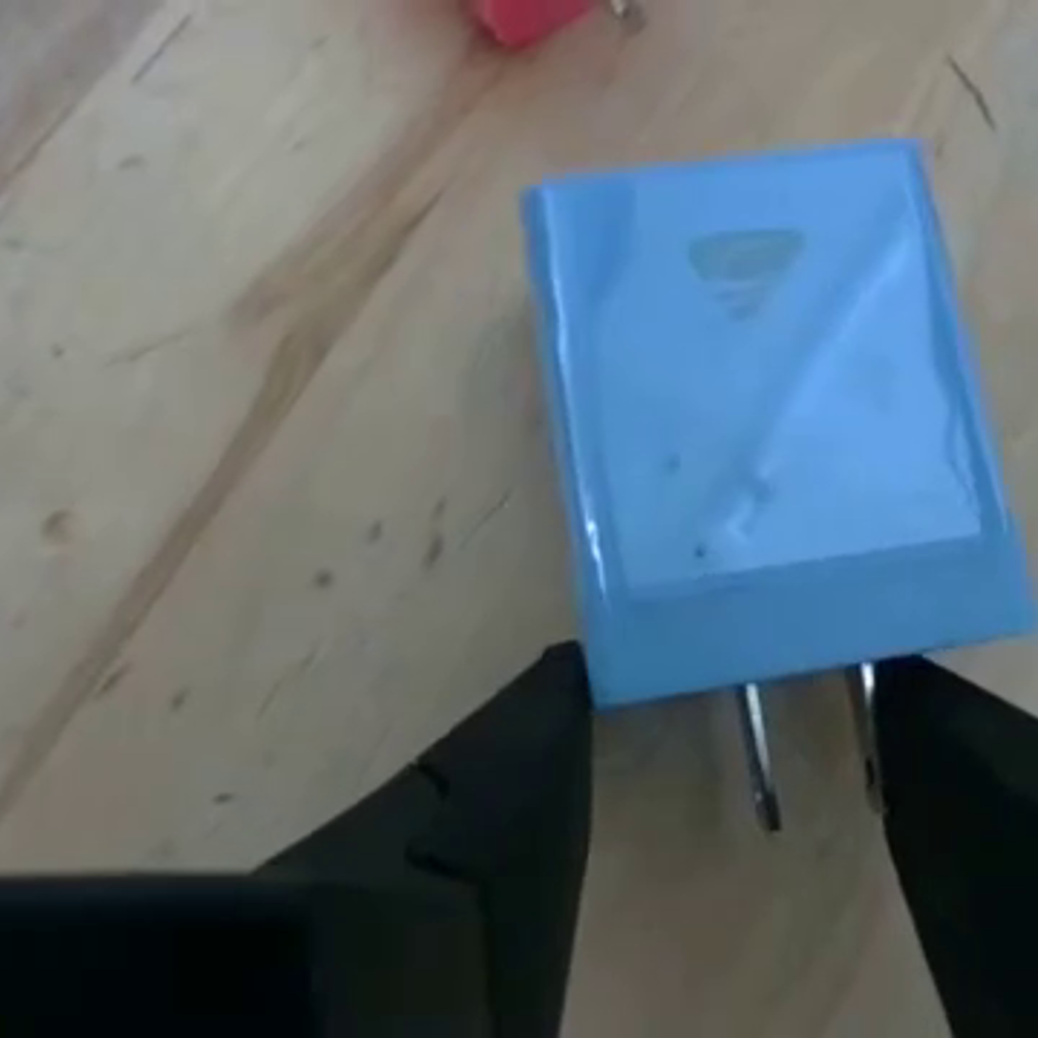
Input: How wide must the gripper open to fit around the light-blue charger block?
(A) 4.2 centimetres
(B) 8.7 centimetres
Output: A
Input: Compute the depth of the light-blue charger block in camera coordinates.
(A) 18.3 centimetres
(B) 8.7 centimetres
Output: B
